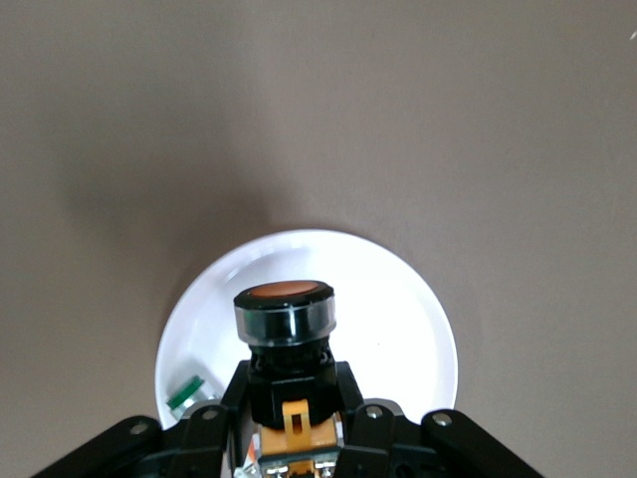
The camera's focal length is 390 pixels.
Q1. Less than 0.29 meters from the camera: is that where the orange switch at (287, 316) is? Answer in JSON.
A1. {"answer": true}

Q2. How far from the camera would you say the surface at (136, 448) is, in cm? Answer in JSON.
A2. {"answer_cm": 10.2}

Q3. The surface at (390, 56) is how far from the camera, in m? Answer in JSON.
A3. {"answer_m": 0.245}

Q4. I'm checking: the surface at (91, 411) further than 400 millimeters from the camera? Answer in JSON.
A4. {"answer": false}

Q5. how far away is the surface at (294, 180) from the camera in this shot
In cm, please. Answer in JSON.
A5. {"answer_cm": 24.4}

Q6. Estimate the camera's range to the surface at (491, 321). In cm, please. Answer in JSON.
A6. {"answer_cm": 26.1}

